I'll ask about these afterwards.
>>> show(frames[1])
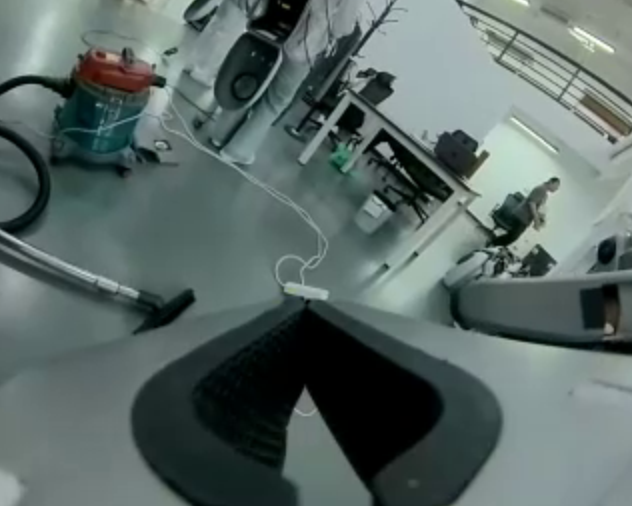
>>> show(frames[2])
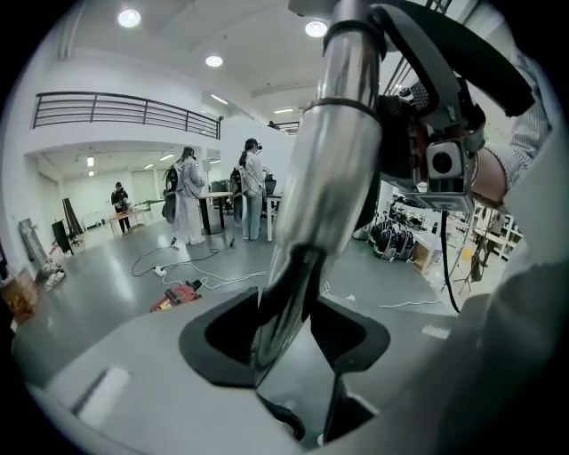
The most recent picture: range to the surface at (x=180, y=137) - 318 centimeters
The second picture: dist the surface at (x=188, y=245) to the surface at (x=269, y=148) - 349 centimeters
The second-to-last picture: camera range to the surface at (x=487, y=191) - 602 centimeters
